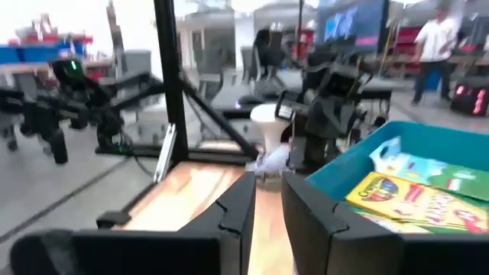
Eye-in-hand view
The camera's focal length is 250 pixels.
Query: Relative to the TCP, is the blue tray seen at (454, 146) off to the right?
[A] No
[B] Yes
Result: B
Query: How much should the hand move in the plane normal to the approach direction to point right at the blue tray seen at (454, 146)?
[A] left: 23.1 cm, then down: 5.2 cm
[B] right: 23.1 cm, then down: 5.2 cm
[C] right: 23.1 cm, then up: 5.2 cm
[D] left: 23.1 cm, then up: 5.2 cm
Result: B
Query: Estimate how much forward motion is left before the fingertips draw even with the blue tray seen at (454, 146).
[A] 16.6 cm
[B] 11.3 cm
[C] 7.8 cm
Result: A
